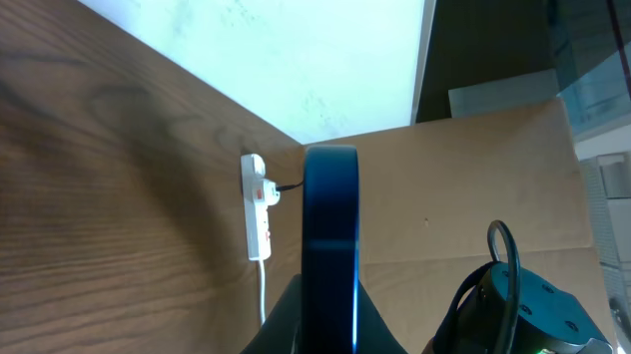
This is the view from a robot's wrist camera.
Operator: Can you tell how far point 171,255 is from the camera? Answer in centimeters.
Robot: 41.0 centimeters, roughly.
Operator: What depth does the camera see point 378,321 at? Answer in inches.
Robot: 2.7 inches from the camera.
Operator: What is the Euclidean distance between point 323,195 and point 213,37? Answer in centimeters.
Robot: Around 42.8 centimeters, point to point.
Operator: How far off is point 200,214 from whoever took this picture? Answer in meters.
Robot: Maybe 0.485 meters.
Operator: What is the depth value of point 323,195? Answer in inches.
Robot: 2.7 inches from the camera.
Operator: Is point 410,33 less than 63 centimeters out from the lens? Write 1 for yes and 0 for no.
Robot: 1
